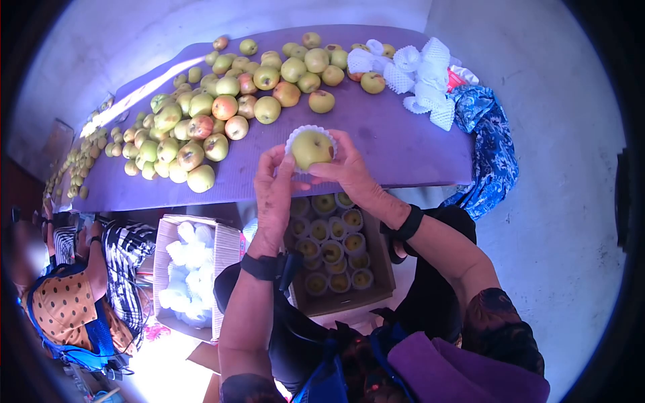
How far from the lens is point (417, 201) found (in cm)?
83.0

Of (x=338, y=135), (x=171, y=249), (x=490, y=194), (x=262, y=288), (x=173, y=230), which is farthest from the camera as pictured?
(x=173, y=230)

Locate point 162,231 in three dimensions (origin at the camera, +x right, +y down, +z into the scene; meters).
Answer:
(-0.579, 0.121, 0.614)

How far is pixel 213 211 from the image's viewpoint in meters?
0.80

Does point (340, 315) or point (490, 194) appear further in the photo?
point (340, 315)

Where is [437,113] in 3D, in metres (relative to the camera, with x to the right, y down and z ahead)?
(0.305, -0.218, 0.423)

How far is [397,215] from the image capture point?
291 mm

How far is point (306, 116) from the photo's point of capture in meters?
0.48

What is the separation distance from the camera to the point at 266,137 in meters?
0.47

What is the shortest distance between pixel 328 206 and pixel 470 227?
0.48 m

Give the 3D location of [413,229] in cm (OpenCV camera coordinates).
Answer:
(15.0, 4.5, 29.2)

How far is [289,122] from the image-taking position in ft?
1.57

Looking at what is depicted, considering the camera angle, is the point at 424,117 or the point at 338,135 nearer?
the point at 338,135

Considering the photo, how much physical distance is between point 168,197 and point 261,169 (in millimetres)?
328

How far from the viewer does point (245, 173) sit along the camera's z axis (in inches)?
17.37

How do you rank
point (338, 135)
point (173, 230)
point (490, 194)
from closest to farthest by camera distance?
1. point (338, 135)
2. point (490, 194)
3. point (173, 230)

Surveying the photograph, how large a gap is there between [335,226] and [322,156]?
44.6cm

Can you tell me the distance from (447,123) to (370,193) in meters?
0.34

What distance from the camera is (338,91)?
19.55 inches

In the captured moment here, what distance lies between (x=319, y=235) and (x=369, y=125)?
0.42m

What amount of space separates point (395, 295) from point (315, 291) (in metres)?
0.33

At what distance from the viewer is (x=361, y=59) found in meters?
0.43

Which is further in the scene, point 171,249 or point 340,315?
point 340,315
